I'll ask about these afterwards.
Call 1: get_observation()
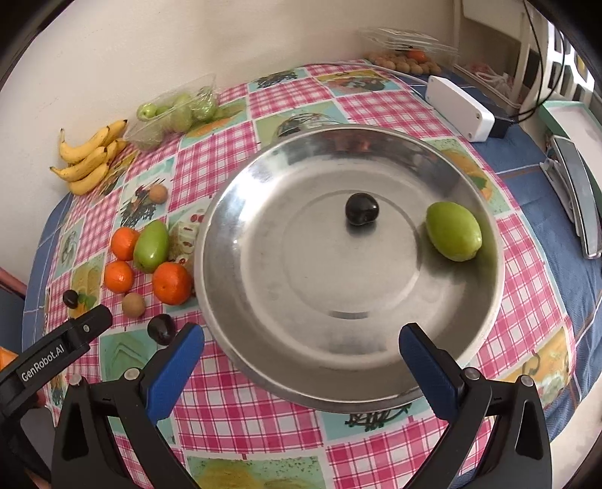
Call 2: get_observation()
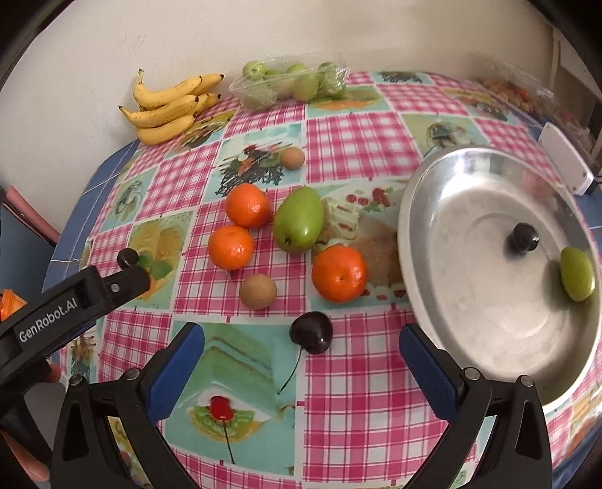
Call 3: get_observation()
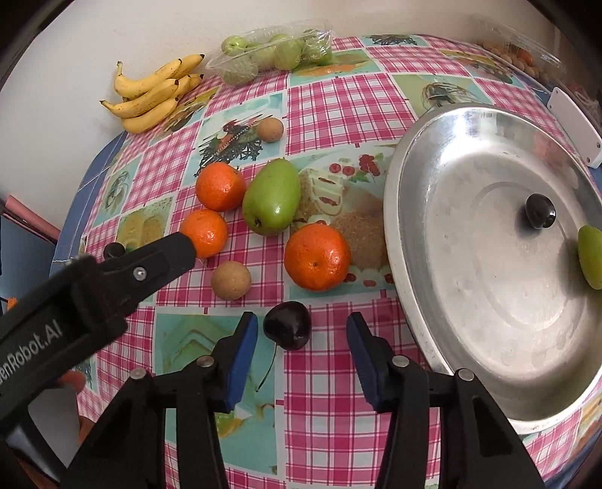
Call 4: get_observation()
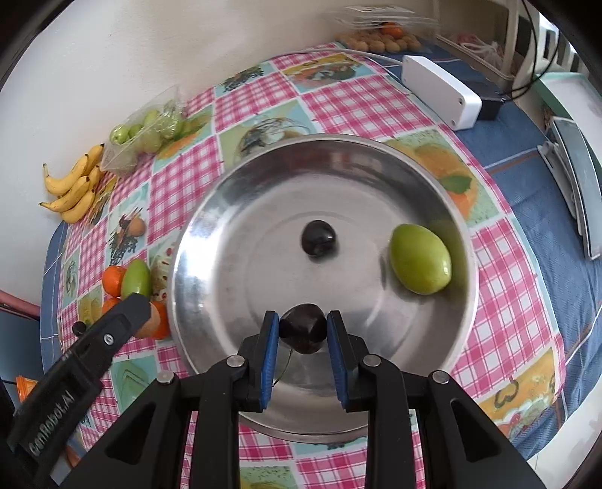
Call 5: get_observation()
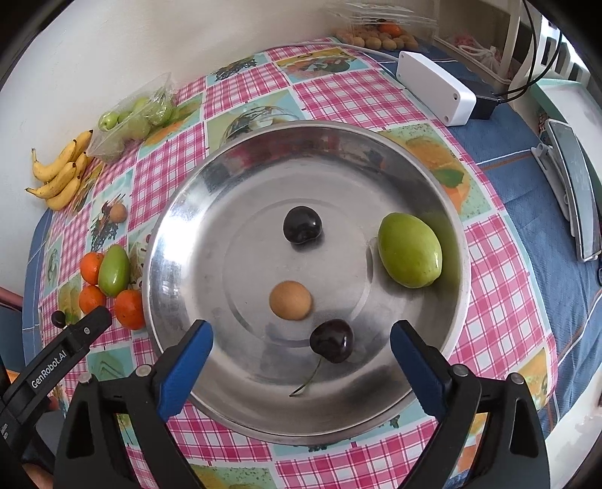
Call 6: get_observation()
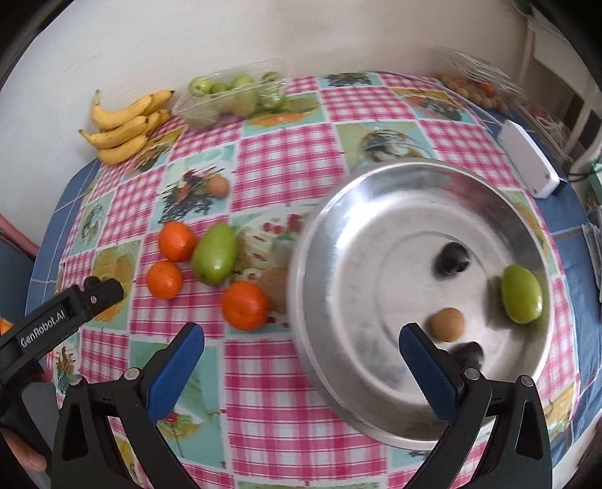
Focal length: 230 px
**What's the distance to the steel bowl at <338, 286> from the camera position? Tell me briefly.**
Estimated at 17.9 cm.

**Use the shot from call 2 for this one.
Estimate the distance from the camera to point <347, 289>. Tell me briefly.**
Its depth is about 13.8 cm.

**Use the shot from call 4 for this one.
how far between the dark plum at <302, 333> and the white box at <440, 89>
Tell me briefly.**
Roughly 27.6 cm.

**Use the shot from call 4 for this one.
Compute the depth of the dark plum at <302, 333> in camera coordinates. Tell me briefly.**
Estimated at 11.3 cm.

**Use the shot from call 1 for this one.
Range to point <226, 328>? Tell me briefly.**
14.0 cm.

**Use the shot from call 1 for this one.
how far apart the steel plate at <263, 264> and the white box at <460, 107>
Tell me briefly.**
The distance is about 30.9 cm.

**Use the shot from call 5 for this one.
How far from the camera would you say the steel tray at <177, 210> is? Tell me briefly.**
About 17.5 cm.

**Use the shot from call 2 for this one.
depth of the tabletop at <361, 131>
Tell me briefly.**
Estimated at 23.7 cm.

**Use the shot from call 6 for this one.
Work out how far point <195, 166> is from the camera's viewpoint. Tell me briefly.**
27.4 cm.

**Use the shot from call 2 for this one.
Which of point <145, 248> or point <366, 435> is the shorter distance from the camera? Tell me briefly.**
Closer: point <366, 435>

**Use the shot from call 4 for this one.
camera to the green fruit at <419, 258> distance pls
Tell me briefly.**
Maybe 12.9 cm.

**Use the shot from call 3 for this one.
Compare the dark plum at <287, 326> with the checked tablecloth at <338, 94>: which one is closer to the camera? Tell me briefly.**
The dark plum is the nearer one.

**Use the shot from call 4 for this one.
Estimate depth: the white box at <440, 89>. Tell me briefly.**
16.7 cm or so.

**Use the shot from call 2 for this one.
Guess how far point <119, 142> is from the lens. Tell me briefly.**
The depth is 46.3 cm.

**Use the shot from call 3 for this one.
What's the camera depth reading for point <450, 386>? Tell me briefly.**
6.3 cm, roughly.

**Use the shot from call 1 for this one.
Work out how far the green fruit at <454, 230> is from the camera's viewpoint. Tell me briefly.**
The depth is 13.4 cm.

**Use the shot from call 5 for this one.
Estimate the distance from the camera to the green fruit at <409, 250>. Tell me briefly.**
12.3 cm, roughly.

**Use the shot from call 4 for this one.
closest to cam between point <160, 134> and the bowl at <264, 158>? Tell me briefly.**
The bowl at <264, 158>, it seems.

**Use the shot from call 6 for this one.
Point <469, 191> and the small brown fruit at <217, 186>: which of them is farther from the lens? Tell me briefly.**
The small brown fruit at <217, 186> is more distant.

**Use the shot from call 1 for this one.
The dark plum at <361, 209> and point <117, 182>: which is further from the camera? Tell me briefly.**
I'd go with point <117, 182>.

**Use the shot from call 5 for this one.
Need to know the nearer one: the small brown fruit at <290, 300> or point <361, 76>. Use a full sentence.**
It looks like the small brown fruit at <290, 300> is nearer.

